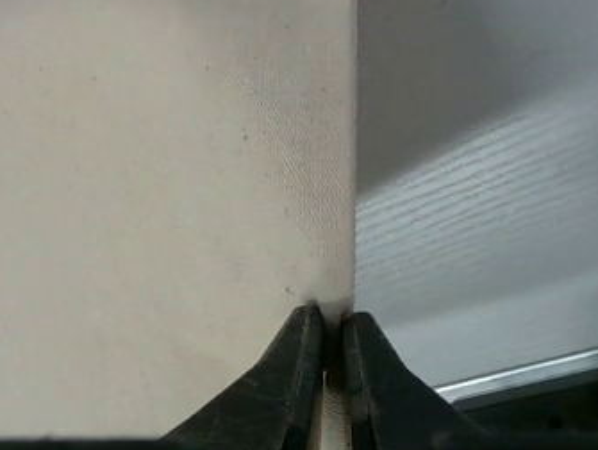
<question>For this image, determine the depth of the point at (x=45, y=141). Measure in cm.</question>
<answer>31.1 cm</answer>
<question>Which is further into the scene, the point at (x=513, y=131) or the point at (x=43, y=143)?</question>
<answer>The point at (x=43, y=143)</answer>
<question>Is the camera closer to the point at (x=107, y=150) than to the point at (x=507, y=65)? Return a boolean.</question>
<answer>False</answer>
